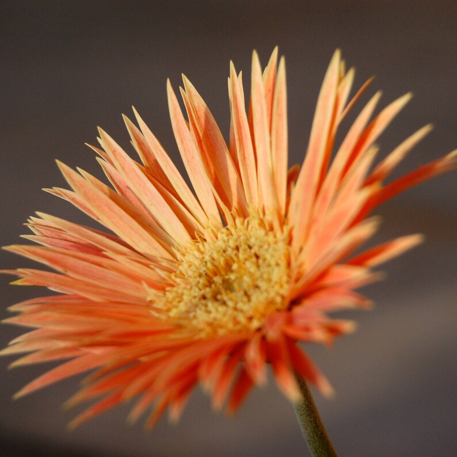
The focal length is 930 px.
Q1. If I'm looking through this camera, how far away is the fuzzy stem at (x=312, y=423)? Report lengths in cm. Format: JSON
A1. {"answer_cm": 15.2}

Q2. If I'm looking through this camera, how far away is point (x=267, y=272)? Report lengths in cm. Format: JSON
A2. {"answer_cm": 17.0}

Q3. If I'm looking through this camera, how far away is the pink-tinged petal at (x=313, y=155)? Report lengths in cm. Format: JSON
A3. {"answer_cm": 15.1}

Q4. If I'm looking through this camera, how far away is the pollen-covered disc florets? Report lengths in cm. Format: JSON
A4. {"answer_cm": 18.0}

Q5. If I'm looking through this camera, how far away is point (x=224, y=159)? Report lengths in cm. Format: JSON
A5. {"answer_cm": 18.1}

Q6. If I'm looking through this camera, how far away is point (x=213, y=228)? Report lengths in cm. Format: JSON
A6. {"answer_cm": 18.7}

